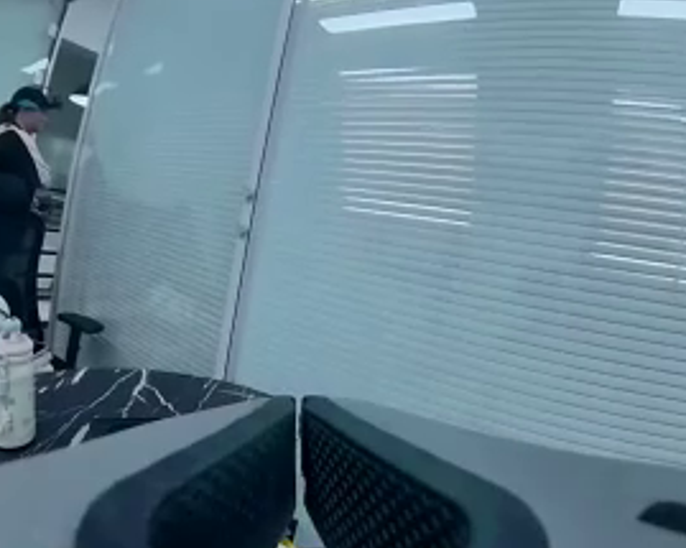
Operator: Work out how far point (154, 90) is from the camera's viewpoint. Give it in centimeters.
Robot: The depth is 117.5cm.
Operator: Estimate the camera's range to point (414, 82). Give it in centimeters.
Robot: The depth is 77.3cm.
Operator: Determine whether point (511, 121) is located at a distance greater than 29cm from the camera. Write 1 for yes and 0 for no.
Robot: 1
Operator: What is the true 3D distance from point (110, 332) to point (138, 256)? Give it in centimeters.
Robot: Estimated: 33.7cm.
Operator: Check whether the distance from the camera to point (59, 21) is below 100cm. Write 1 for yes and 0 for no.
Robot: 0
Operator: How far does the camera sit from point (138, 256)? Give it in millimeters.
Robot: Looks like 1193mm.
